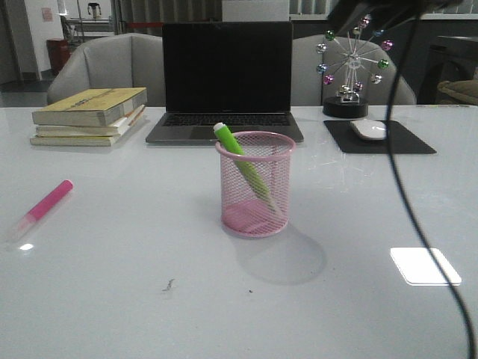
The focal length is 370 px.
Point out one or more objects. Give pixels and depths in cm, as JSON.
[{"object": "pink highlighter pen", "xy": [47, 203], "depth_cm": 46.2}, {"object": "olive cushion seat", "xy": [458, 92], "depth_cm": 158.3}, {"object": "dark grey laptop", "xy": [219, 78], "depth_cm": 87.1}, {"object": "middle cream book", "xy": [116, 127], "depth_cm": 69.7}]
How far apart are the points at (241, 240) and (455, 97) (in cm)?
157.6
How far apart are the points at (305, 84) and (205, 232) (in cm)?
81.4
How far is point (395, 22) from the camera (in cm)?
34.8
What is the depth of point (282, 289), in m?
0.340
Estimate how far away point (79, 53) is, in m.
1.199
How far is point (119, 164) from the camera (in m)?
0.609
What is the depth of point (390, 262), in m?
0.372
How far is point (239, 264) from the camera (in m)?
0.374
